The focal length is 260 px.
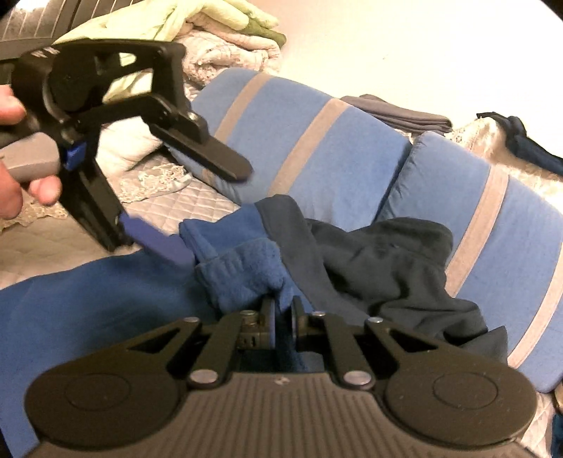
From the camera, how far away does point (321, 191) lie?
50.7cm

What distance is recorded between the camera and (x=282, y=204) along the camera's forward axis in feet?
1.43

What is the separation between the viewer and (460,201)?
37.8cm

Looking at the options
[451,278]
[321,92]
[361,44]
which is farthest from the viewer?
[361,44]

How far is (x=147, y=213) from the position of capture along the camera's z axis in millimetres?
449

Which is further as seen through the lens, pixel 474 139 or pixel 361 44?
pixel 361 44

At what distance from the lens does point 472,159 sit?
381mm

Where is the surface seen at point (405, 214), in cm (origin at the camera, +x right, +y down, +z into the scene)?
(23.9, -4.5, 43.3)

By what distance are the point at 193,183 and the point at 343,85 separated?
638 mm

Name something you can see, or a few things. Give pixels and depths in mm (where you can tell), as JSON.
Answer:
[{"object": "dark garment", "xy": [528, 144]}, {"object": "folded grey cloth", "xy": [397, 112], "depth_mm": 541}, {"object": "blue fleece garment", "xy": [243, 267]}, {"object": "quilted cover", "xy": [197, 208], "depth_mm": 531}]

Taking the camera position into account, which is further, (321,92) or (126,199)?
(321,92)

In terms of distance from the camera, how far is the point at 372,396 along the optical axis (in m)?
0.05

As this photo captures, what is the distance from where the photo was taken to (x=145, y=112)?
10.2 centimetres

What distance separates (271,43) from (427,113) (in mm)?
614

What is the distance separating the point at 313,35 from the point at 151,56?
42.60 inches

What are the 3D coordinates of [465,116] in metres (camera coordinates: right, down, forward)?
(0.567, -0.368, 0.552)

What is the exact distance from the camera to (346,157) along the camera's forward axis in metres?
0.49

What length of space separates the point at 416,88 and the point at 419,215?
1.731 ft
